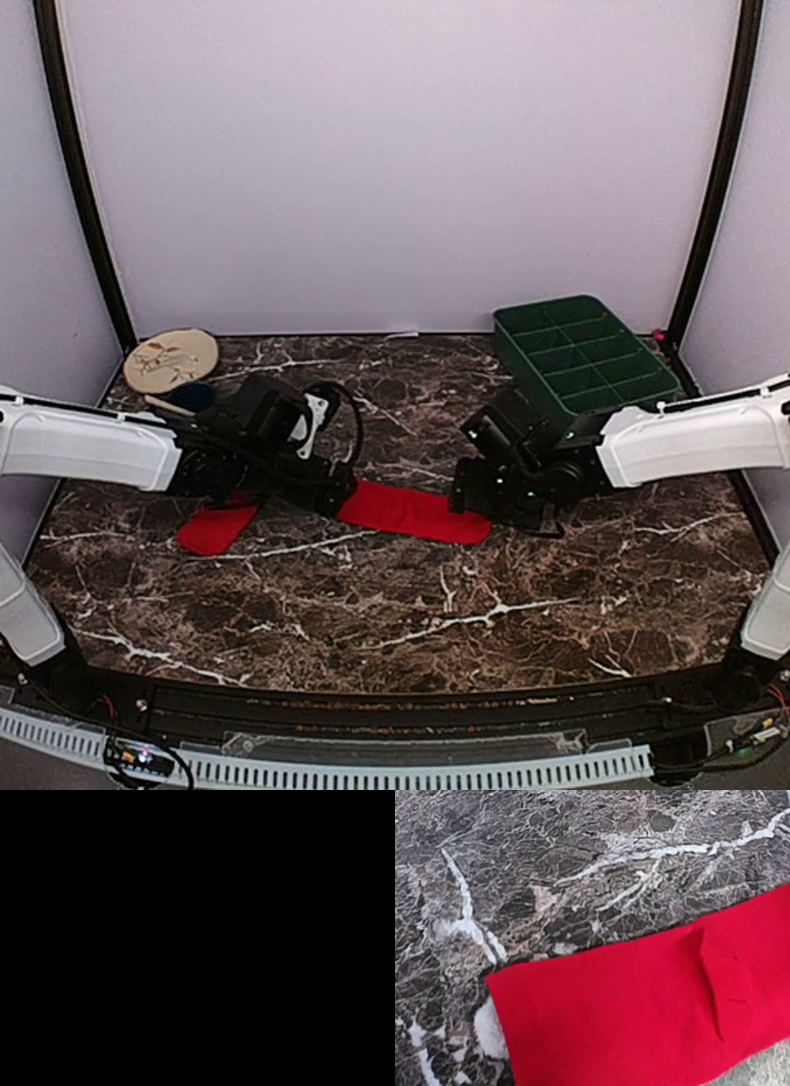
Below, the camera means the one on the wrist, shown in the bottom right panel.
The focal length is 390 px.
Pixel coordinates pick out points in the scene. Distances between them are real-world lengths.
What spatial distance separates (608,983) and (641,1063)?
0.132ft

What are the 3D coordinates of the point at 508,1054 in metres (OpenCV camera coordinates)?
(-0.035, 0.050, 0.157)

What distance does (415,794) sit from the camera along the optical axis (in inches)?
7.97

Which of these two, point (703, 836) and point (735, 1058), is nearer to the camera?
point (735, 1058)

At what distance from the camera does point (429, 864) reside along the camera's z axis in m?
0.190

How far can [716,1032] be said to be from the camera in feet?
0.590

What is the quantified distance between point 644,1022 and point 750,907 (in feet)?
0.299

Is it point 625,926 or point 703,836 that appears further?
point 703,836

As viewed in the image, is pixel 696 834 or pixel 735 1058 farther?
pixel 696 834

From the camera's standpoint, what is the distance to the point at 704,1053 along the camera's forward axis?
17.7 centimetres

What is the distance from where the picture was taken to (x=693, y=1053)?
0.578 feet

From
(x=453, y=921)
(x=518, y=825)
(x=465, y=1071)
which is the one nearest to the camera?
(x=465, y=1071)

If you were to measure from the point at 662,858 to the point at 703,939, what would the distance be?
0.052m

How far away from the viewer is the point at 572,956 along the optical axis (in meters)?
0.182

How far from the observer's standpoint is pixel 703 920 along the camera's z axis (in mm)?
200

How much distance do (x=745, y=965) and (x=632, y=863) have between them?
0.081 m

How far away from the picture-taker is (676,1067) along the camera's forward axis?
0.569ft

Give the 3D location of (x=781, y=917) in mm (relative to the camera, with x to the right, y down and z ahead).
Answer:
(110, -11, 209)

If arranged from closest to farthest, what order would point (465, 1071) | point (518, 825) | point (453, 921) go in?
point (465, 1071) < point (453, 921) < point (518, 825)

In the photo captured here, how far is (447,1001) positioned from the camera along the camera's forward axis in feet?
0.562

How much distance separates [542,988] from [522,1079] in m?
0.042

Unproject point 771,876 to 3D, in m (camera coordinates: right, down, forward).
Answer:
(0.111, -0.037, 0.221)

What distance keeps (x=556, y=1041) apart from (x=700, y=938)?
8.8 centimetres
